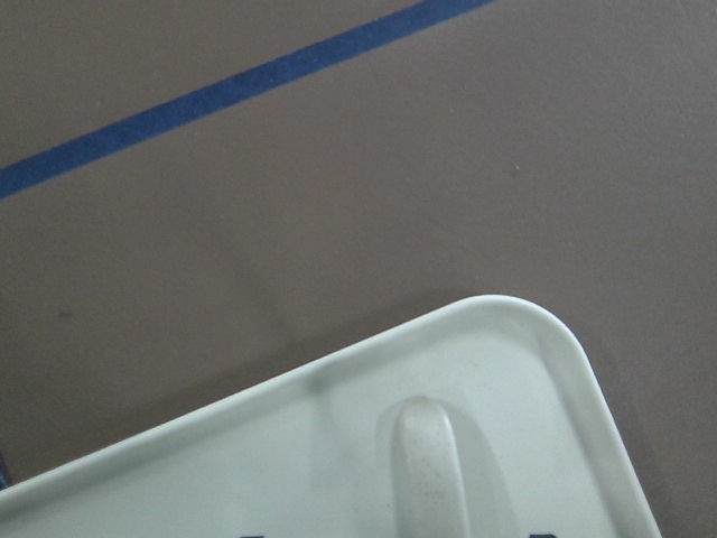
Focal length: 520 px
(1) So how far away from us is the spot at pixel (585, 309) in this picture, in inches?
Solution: 7.4in or so.
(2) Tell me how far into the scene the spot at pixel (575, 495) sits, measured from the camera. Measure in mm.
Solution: It's 180mm away.
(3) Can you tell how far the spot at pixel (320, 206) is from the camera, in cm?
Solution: It's roughly 18.3cm from the lens.
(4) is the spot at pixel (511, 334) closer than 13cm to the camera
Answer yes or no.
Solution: no
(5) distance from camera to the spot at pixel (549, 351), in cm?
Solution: Maybe 18.2cm.
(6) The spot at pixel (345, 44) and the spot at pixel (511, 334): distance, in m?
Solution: My estimate is 0.119m.
